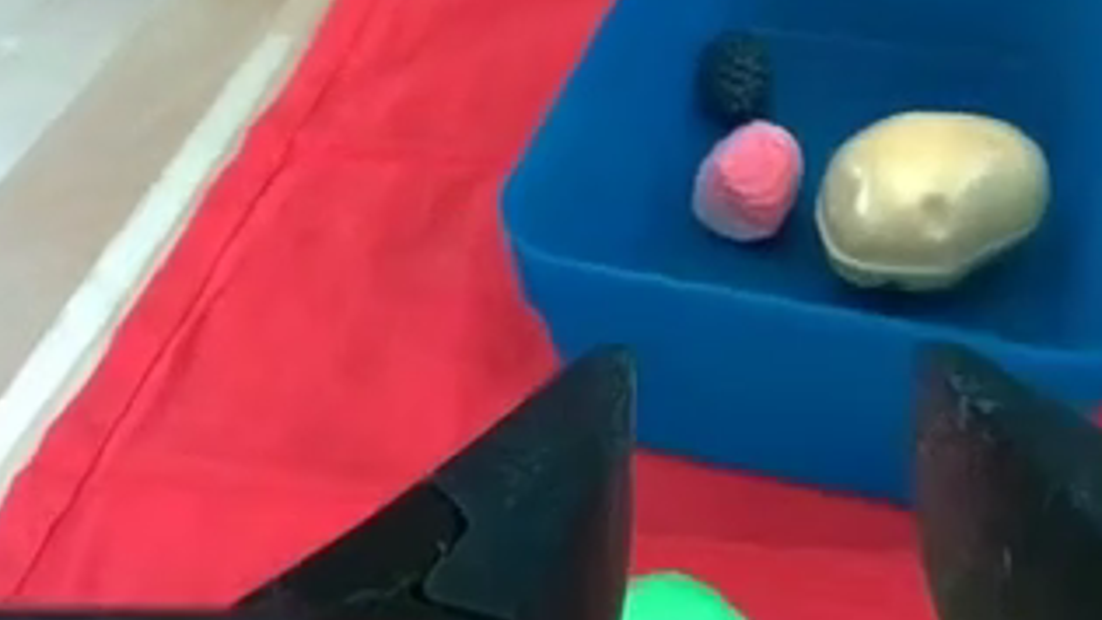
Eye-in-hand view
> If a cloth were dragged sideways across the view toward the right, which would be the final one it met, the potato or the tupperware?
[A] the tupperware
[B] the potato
[B]
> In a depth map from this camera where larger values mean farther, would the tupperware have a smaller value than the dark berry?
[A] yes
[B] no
[A]
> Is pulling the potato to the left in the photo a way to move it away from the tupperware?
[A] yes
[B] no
[B]
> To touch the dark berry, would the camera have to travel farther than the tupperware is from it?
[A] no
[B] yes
[B]
